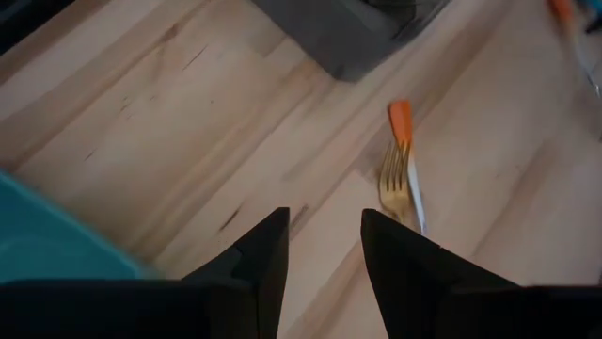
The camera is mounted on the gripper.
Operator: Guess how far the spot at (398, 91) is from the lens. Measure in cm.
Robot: 28.0cm.
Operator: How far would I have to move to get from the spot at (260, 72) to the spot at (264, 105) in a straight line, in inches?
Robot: 1.1in.
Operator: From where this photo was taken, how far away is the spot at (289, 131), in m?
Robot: 0.254m.
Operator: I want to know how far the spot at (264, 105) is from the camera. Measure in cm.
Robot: 25.3cm.
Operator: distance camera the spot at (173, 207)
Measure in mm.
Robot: 228mm.
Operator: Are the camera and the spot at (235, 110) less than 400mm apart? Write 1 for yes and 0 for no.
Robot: 1
